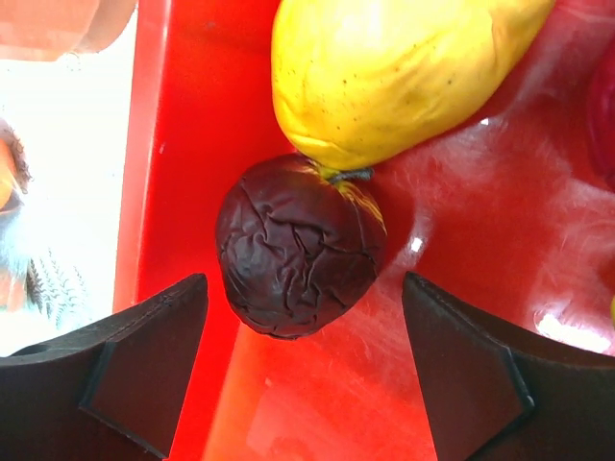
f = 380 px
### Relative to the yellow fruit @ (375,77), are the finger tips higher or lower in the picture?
Lower

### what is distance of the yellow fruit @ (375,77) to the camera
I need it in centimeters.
9.8cm

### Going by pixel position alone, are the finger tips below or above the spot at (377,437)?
Above

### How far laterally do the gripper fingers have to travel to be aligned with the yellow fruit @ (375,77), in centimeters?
Right: 1.9cm

